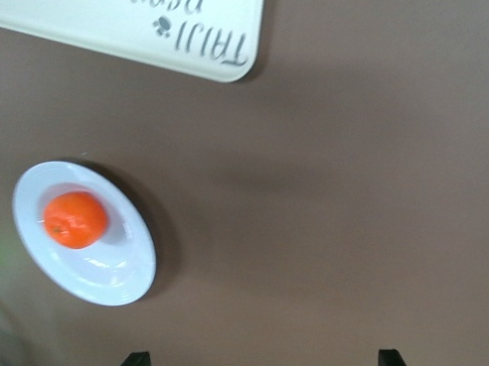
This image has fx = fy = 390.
If this photo were printed across a two-page spread, which page would the plate at pixel [111, 272] be on, right or left? Left
If the left and right halves of the photo were swapped, would the plate at pixel [111, 272] end up in the right half? Yes
